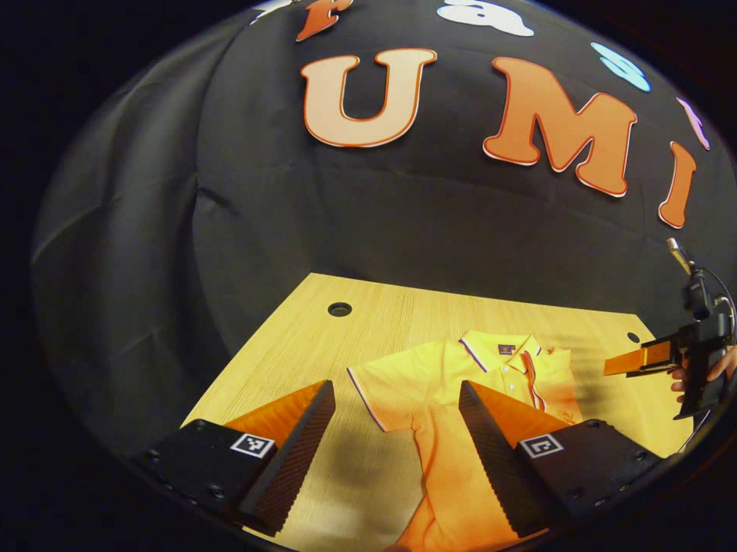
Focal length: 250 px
Question: How far away from the viewer does the spot at <375, 328> sit?
Answer: Estimated at 0.500 m.

Question: Quick one: how much further out is the spot at <318, 289> than the spot at <342, 162>?
Answer: 0.136 m farther.

Question: Going by depth from the camera, is the spot at <404, 267> the nearer one relative to the spot at <493, 347>? Answer yes or no.
Answer: no

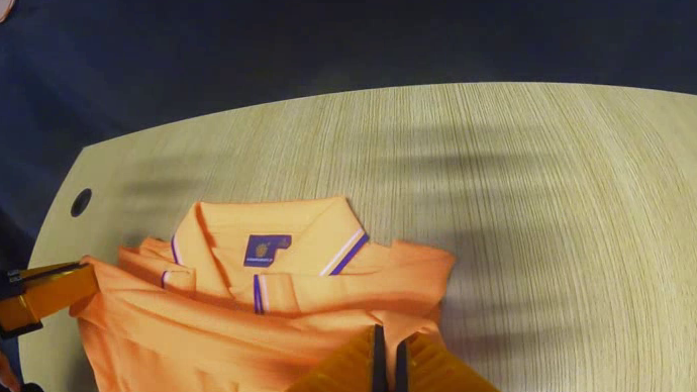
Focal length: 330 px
Question: How far away from the viewer does the spot at <335, 69> sit?
Answer: Estimated at 0.308 m.

Question: Quick one: how much further out is the spot at <405, 95> than the spot at <588, 162>?
Answer: 0.098 m farther.

Question: Going by depth from the camera, is the spot at <585, 359> the nearer one relative to the spot at <242, 44>? Answer yes or no.
Answer: yes

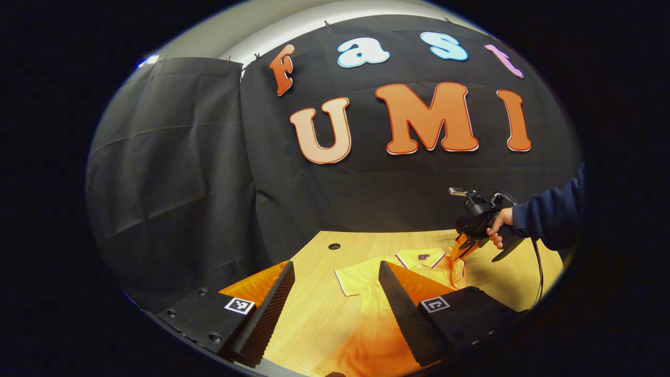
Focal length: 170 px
Question: How far away from the viewer does the spot at <408, 169> sit?
Answer: Estimated at 0.619 m.

Question: Quick one: how much further out is the spot at <329, 250> than the spot at <267, 272>?
Answer: 0.553 m farther.

Question: Going by depth from the camera, is the spot at <244, 266> the nearer one relative to the spot at <404, 273>? Answer yes or no.
Answer: no

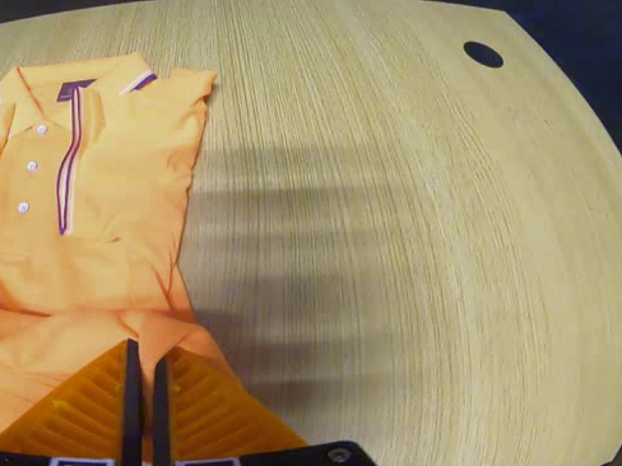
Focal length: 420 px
Question: How far away from the viewer does the spot at <140, 236> sit?
Answer: Estimated at 0.248 m.

Question: Quick one: how much further out is the spot at <36, 161> than the spot at <140, 301>?
Answer: 0.035 m farther.

Question: Going by depth from the camera, is the spot at <96, 175> the nearer one relative to the spot at <469, 135>? Answer yes or no.
Answer: yes

